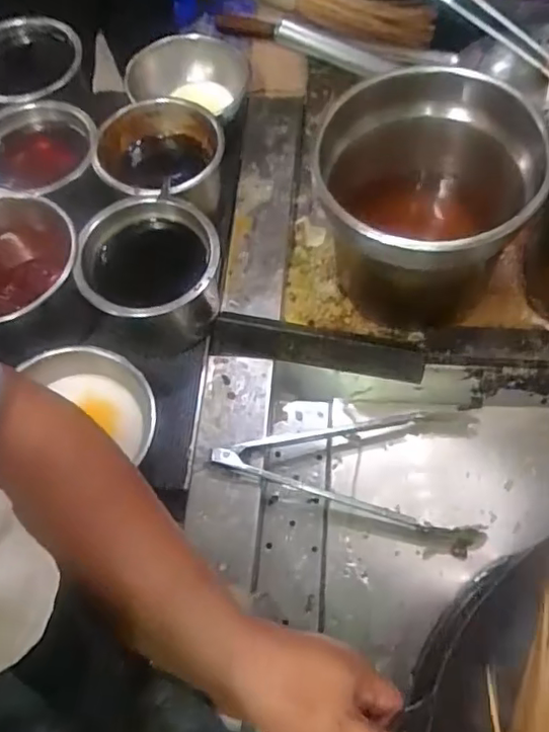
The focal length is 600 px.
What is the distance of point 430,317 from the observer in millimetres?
751

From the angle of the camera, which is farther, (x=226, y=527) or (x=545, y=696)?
(x=226, y=527)

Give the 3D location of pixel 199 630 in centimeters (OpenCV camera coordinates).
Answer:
(-4.4, 15.6, 34.7)

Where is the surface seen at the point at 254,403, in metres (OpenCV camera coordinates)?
(-0.022, 0.044, 0.691)

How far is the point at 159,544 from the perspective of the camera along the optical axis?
1.197 feet

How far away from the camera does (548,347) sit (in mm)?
686

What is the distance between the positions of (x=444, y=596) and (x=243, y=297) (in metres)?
0.414

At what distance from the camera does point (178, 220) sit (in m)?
0.702

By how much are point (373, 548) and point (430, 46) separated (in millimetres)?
736

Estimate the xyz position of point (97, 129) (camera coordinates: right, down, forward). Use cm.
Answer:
(-23.0, -30.8, 79.0)

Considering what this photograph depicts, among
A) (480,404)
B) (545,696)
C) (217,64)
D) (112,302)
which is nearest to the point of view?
(545,696)

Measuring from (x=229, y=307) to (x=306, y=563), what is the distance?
32.3 cm

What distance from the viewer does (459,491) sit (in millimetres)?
650

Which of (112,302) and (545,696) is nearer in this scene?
(545,696)

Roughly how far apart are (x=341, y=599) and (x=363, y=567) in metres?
0.040

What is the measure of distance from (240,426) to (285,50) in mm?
644

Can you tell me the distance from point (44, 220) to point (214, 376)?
0.915ft

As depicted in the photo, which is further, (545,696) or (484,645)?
(484,645)

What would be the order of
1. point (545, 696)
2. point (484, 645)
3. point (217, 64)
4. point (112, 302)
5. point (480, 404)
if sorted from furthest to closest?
point (217, 64), point (480, 404), point (112, 302), point (484, 645), point (545, 696)

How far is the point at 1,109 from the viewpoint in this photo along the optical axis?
0.777 metres

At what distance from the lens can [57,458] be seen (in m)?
0.363

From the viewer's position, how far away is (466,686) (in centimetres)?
42.9

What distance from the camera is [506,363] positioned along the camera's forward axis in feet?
2.258
